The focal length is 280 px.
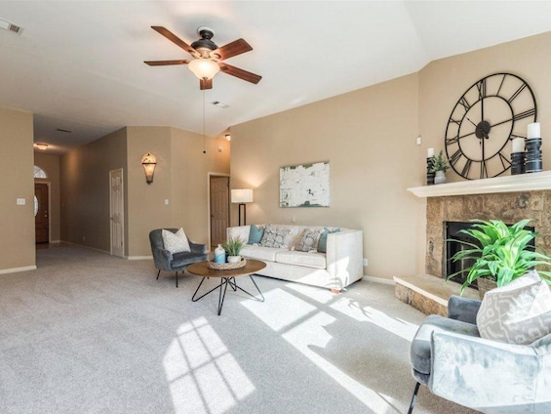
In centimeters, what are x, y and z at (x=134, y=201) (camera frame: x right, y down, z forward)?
(-314, -12, 615)

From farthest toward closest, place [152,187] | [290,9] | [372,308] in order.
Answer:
[152,187] → [372,308] → [290,9]

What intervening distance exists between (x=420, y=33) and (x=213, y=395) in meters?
3.80

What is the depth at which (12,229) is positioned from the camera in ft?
16.3

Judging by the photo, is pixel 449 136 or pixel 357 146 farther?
pixel 357 146

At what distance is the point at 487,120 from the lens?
9.91 feet

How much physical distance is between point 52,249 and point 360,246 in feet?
26.7

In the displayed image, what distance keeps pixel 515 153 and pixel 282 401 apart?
2844 mm

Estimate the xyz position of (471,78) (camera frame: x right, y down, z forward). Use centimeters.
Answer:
(219, -143, 315)

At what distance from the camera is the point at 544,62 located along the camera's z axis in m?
2.61

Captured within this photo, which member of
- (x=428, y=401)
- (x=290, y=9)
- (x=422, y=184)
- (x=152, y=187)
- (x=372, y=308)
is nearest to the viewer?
(x=428, y=401)

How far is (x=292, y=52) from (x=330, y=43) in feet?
1.46

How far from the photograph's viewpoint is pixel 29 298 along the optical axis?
350 cm

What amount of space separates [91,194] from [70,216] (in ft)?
5.64

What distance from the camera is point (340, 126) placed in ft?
14.9

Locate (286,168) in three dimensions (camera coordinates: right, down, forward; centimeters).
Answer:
(20, -72, 522)

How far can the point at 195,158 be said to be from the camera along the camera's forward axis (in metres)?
6.73

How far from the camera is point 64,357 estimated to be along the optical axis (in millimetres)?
2120

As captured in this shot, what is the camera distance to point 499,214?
2.77 m

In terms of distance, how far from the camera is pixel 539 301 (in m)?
1.33

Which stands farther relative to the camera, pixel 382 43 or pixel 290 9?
pixel 382 43

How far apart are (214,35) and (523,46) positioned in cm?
307

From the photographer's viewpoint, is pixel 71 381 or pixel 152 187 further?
pixel 152 187
